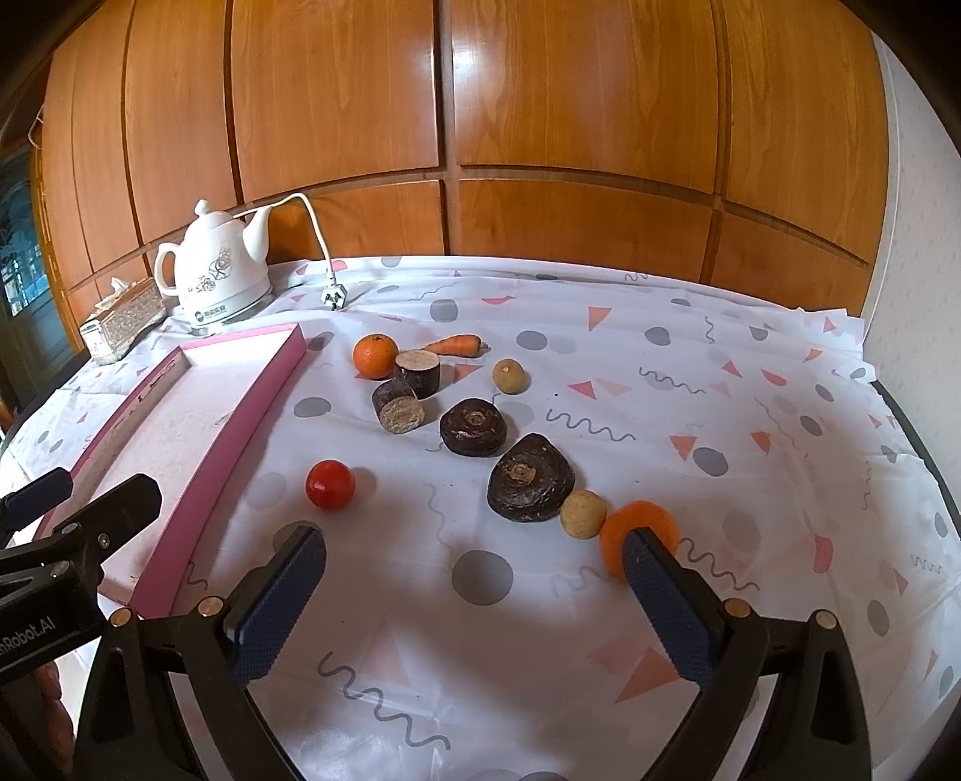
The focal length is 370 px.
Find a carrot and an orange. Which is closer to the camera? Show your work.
Carrot: at (465, 345), depth: about 33.0 cm
Orange: at (375, 354), depth: about 29.5 cm
Depths: 29.5 < 33.0
Answer: orange
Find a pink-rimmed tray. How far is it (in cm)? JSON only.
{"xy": [185, 426], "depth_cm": 26.2}
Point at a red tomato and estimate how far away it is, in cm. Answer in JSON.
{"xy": [331, 483], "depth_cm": 19.5}
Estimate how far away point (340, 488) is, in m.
0.197
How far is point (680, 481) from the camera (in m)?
0.217
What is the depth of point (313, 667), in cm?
13.1
